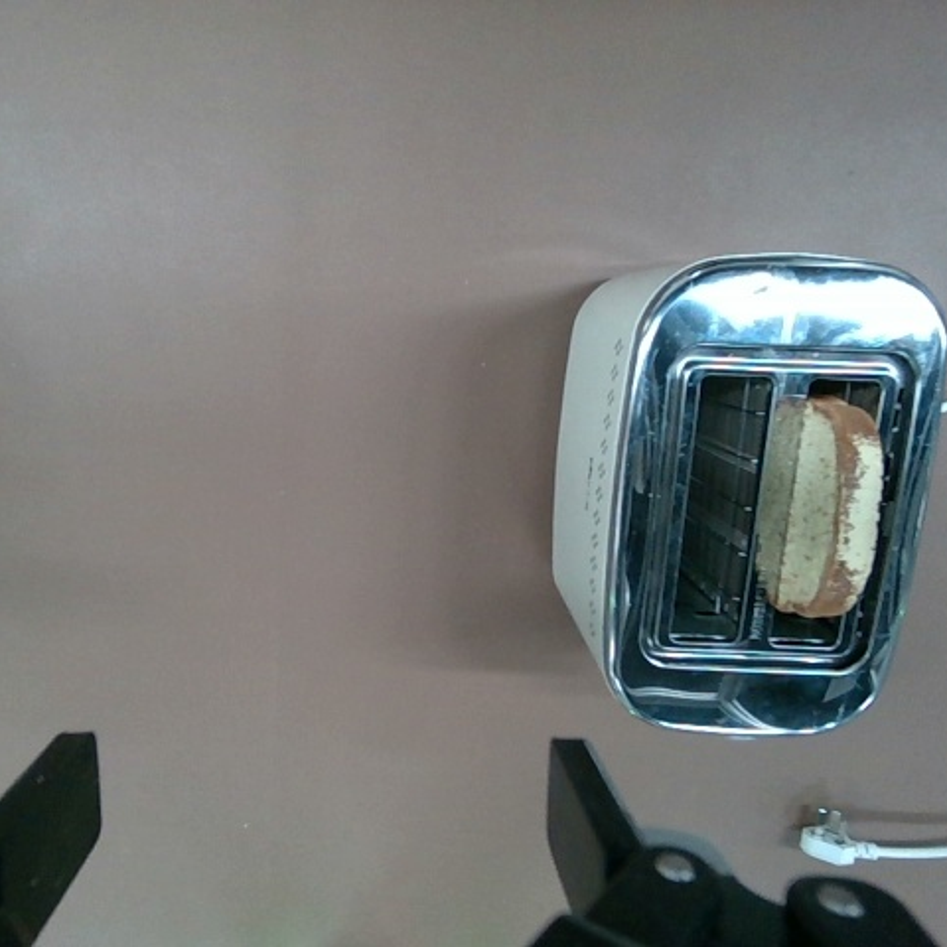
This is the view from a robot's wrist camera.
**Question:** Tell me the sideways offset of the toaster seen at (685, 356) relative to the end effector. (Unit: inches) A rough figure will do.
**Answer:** right by 6 in

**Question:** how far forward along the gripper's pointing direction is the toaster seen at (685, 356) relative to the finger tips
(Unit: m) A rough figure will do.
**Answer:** approximately 0.22 m

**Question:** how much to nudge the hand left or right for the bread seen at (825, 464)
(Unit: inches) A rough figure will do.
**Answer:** right by 9 in

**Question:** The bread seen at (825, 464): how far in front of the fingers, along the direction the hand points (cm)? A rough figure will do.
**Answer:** approximately 20 cm

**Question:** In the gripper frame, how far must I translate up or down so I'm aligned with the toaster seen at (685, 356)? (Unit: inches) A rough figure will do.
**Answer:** up by 4 in

